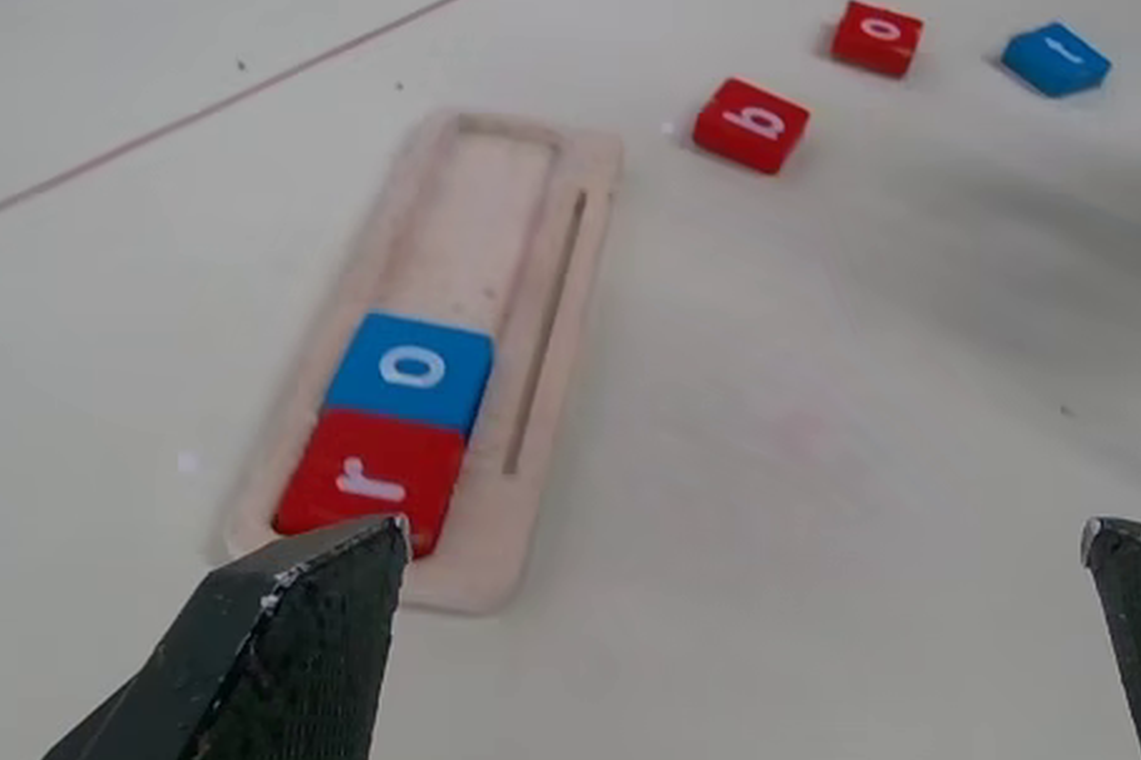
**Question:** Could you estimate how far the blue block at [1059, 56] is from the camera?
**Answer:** 35.5 centimetres

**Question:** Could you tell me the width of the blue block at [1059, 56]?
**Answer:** 3.3 centimetres

